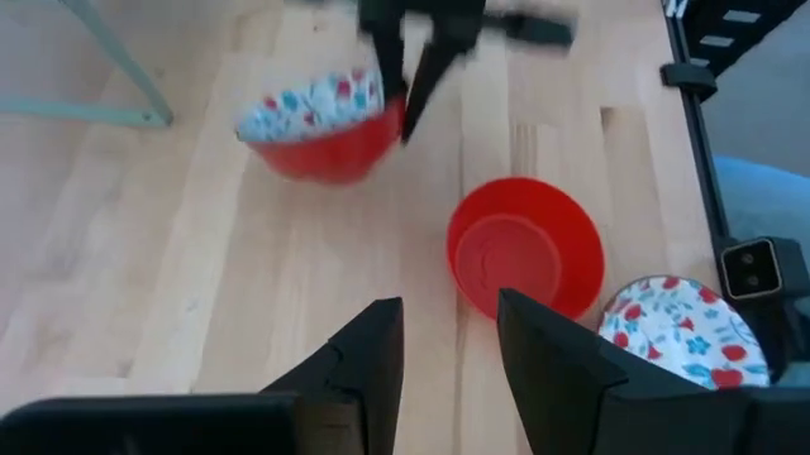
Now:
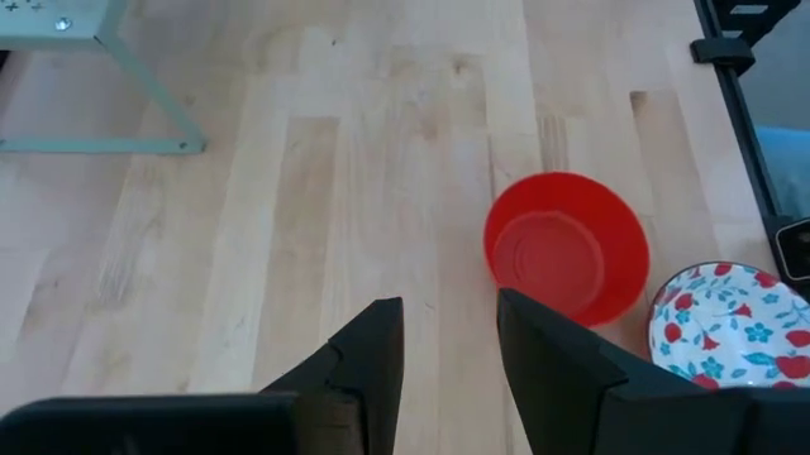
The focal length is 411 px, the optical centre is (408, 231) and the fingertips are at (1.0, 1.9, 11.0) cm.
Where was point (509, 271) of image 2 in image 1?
[471, 270]
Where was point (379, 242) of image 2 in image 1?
[343, 234]
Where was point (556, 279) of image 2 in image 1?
[516, 281]
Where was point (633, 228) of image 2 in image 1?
[591, 237]
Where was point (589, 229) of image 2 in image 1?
[549, 235]
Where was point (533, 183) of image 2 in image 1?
[499, 187]
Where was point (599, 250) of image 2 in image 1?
[557, 256]
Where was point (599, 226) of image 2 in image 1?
[559, 233]
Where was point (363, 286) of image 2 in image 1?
[324, 278]
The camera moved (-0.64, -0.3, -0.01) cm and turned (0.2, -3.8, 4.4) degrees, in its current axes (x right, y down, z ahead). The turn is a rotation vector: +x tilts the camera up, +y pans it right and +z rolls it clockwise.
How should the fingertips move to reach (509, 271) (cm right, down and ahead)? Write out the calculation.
In image 1: (471, 270)
Lens distortion: small
Corrected for the turn = (471, 270) rotated by (-0.2, 3.8, -4.4) degrees = (502, 266)
Parallax in x = 502 - 509 = -7 px, too small to triangulate
Estimated depth: about 32.9 cm
Right of the camera = (x - centre x) * depth / focal length = (509 - 408) * 32.9 / 411 = 8.1 cm
Down from the camera = (y - centre y) * depth / focal length = (271 - 231) * 32.9 / 411 = 3.2 cm
Offset = (right, down, depth) - fingertips = (8.1, 3.2, 32.9) - (1.0, 1.9, 11.0) = (7.1, 1.3, 21.9) cm
Is that point where the fingertips would close? no
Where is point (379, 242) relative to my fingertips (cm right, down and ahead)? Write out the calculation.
In image 1: (343, 234)
Lens distortion: small
Corrected for the turn = (343, 234) rotated by (-0.2, 3.8, -4.4) degrees = (371, 239)
Parallax in x = 371 - 379 = -8 px, too small to triangulate
Estimated depth: about 34.1 cm
Right of the camera = (x - centre x) * depth / focal length = (379 - 408) * 34.1 / 411 = -2.4 cm
Down from the camera = (y - centre y) * depth / focal length = (242 - 231) * 34.1 / 411 = 0.9 cm
Offset = (right, down, depth) - fingertips = (-2.4, 0.9, 34.1) - (1.0, 1.9, 11.0) = (-3.4, -1.0, 23.1) cm
Is that point where the fingertips would close? no
